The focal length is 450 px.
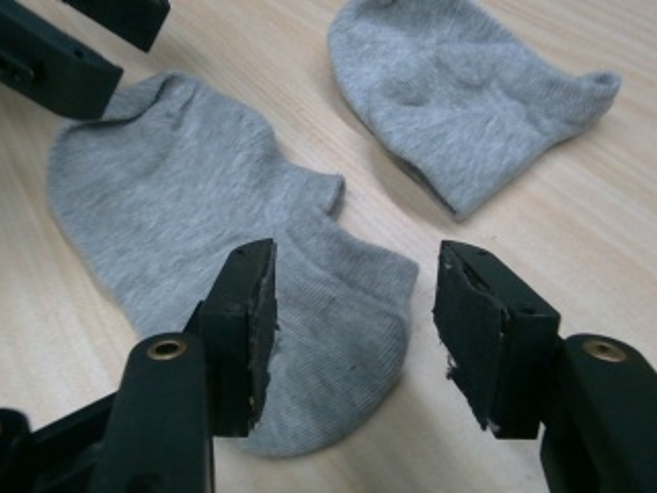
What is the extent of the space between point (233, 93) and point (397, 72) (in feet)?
0.23

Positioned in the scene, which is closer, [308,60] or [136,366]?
[136,366]

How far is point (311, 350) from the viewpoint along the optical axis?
4.95 inches

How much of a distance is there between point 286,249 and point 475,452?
7.7 cm

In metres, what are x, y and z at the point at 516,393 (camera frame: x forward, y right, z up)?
(0.068, 0.028, -0.022)

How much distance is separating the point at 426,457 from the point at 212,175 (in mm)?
111

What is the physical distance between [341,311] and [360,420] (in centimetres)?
3.0

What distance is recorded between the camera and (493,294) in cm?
7.2

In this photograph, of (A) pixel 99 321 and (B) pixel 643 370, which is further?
(A) pixel 99 321

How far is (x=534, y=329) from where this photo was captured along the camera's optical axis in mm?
66

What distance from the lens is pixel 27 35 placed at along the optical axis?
11.6 centimetres

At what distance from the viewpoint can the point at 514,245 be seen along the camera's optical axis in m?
0.15

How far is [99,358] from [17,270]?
0.155 ft

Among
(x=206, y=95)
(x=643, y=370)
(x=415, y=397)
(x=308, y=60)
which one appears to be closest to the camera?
(x=643, y=370)

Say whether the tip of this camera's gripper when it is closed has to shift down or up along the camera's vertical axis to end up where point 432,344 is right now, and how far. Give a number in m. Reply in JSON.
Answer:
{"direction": "down", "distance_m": 0.022}

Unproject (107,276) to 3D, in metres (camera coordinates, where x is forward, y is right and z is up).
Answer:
(0.143, -0.072, -0.010)

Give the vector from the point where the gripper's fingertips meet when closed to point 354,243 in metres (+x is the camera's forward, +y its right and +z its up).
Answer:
(0.024, 0.002, 0.007)

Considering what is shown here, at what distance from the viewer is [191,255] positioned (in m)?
0.15

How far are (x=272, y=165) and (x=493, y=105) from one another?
0.08 m

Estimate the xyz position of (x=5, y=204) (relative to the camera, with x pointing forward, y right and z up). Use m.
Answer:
(0.161, -0.119, 0.016)

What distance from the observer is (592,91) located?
152 millimetres

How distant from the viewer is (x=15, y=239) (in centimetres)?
15.3

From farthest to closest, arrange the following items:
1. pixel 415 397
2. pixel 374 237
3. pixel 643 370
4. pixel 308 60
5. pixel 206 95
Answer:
pixel 308 60, pixel 206 95, pixel 374 237, pixel 415 397, pixel 643 370

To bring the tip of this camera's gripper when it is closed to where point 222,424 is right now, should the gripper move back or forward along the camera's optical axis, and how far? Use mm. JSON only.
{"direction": "back", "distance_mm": 42}

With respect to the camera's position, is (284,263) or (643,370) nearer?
(643,370)

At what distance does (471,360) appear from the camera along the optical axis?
0.08 metres

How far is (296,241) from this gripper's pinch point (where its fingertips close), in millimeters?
33
